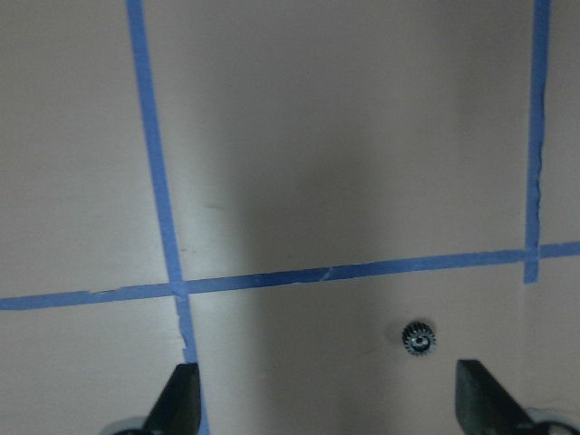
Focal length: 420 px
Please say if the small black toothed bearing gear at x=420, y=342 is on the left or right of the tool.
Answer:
Right.
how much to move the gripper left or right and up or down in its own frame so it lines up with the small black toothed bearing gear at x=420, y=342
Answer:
Right: 7.6cm, down: 4.4cm.
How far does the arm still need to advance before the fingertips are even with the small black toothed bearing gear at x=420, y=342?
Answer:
13.1cm.
